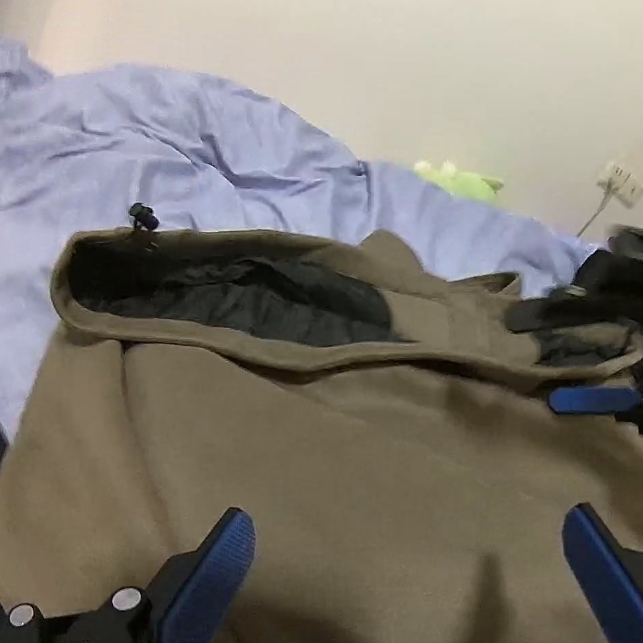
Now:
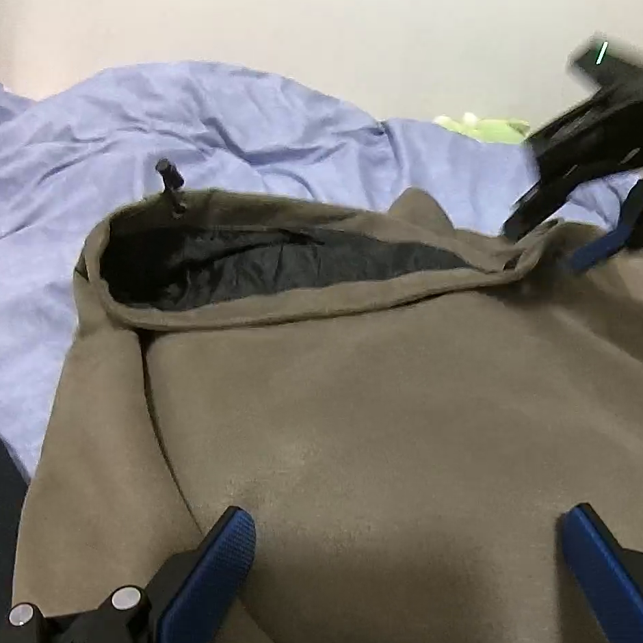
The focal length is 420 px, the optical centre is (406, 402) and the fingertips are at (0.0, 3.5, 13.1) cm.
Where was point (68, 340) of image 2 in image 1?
[53, 322]
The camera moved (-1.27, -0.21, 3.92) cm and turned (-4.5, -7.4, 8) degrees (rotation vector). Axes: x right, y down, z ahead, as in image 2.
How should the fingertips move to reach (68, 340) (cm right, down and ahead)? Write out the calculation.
Same point in image 1: (53, 322)
Lens distortion: too large to triangulate
Depth ≈ 18.2 cm
Right of the camera ≈ -19.5 cm
Down from the camera ≈ -3.6 cm
Offset = (right, down, depth) - fingertips = (-19.5, -3.6, 18.2) - (0.0, 3.5, 13.1) = (-19.5, -7.1, 5.1) cm
Between the fingers? no
